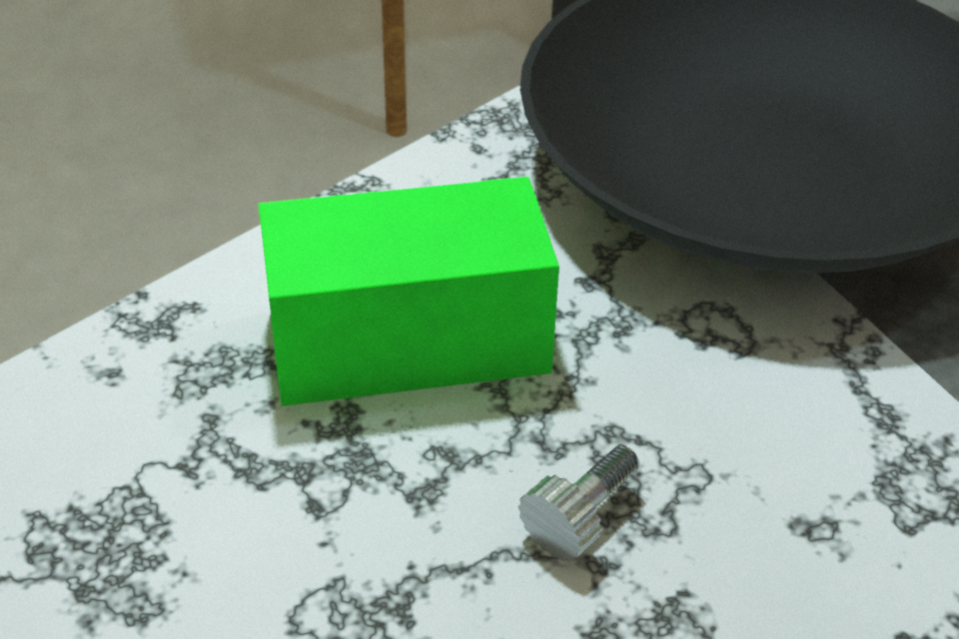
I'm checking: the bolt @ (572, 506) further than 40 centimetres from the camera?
nope
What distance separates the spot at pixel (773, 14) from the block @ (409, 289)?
20.1 centimetres
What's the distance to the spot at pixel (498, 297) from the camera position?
35.5 centimetres
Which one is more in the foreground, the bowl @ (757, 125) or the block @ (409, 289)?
the block
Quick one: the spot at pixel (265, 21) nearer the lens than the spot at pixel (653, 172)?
nope
